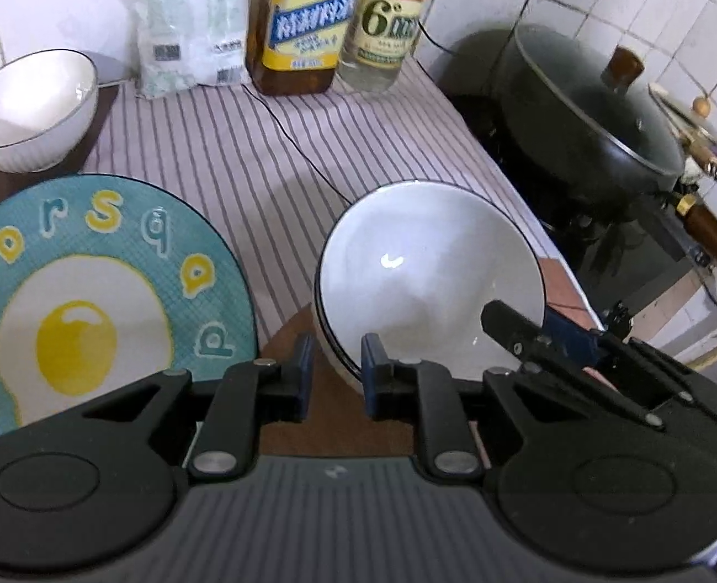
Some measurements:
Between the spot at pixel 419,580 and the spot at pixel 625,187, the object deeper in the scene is the spot at pixel 625,187.
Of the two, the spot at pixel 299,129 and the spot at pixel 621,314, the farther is the spot at pixel 621,314.
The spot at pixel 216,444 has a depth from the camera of 7 centimetres.
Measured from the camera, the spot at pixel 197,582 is 4 centimetres away.
